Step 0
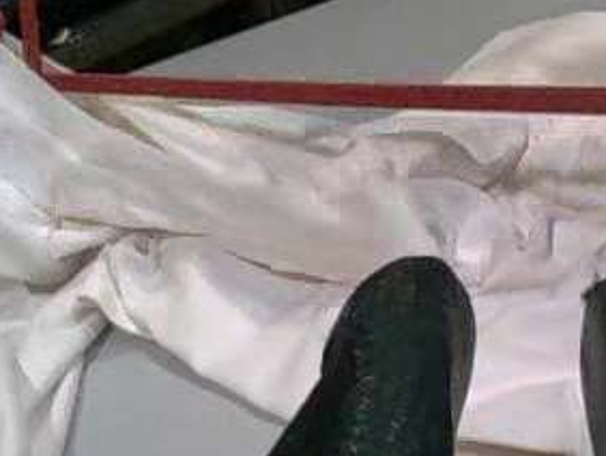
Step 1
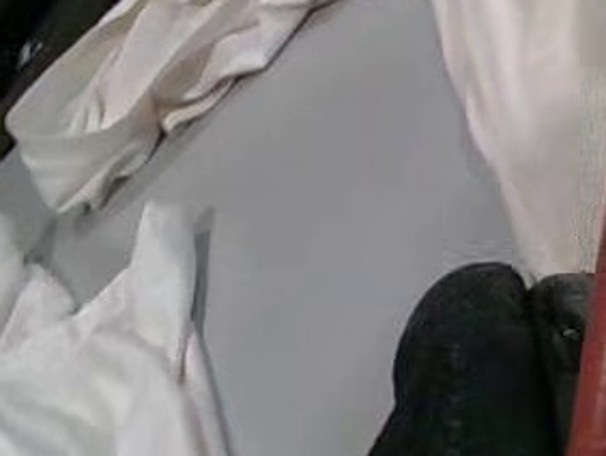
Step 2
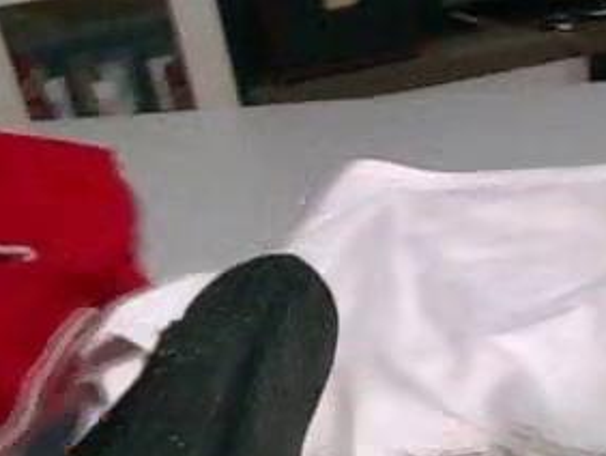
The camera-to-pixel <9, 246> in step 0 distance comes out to 0.375 metres.
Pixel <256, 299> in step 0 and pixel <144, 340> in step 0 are 0.051 metres apart.
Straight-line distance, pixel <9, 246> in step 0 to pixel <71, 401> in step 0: 0.099 metres.
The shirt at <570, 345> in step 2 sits 0.349 metres from the camera.
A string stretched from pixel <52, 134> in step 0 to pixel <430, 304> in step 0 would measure 0.317 metres.
